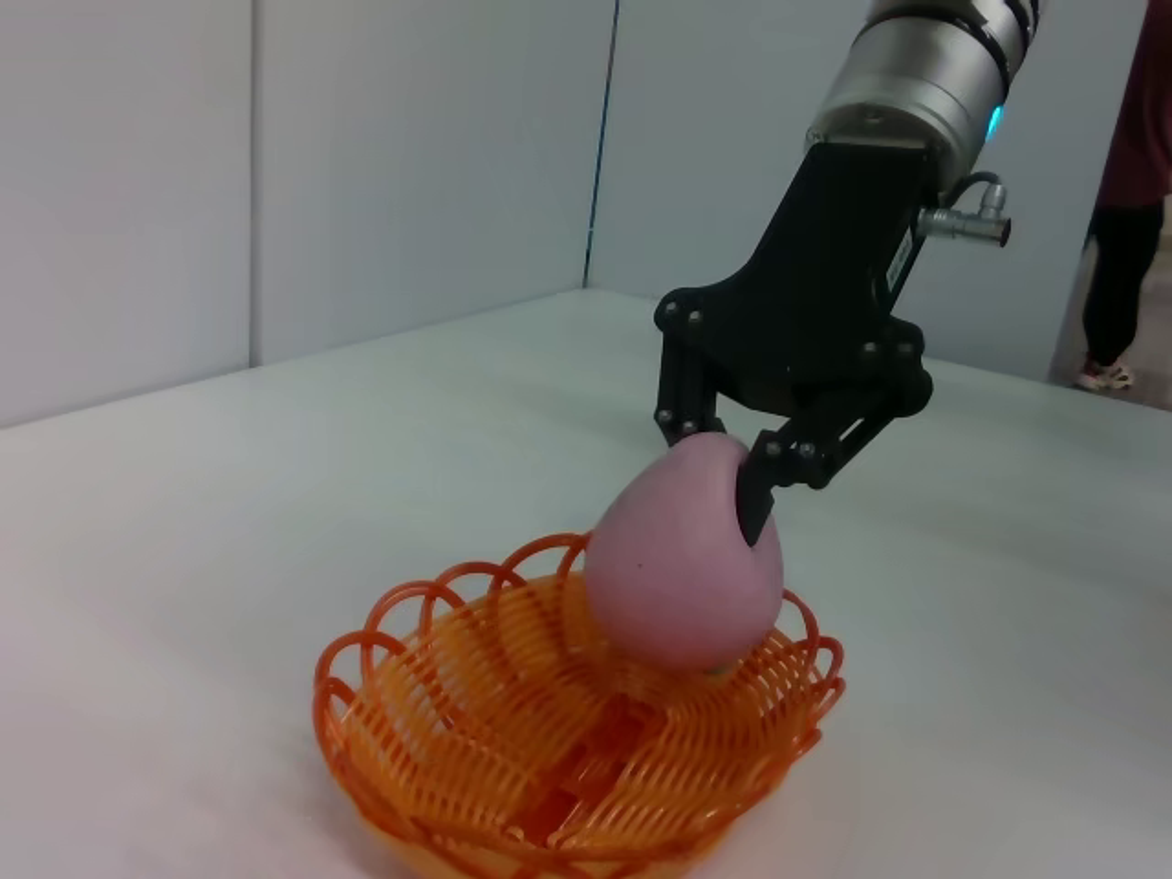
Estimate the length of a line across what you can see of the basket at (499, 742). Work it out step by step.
Real size ≈ 13.4 cm
Edge pixels: (314, 706), (830, 706)
Apparent size = 830 − 314 = 516 px
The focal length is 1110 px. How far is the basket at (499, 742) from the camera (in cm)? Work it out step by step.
Depth = focal length × real size ÷ apparent size = 1110 × 13.4 ÷ 516 = 28.8 cm
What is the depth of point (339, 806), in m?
0.290
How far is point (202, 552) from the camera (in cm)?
41.1
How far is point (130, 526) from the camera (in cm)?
42.4
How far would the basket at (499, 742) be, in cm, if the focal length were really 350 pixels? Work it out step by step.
Depth = focal length × real size ÷ apparent size = 350 × 13.4 ÷ 516 = 9.1 cm
